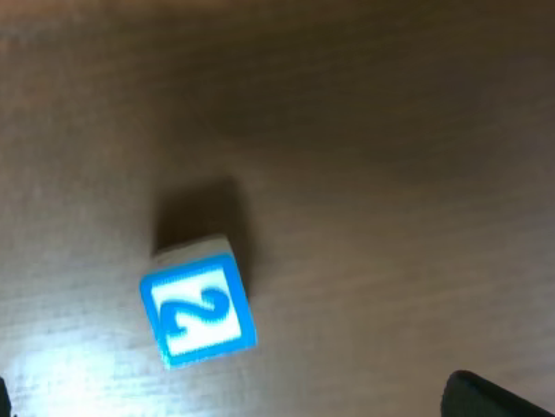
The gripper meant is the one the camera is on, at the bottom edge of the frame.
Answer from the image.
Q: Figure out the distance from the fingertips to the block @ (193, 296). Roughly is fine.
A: 43 mm
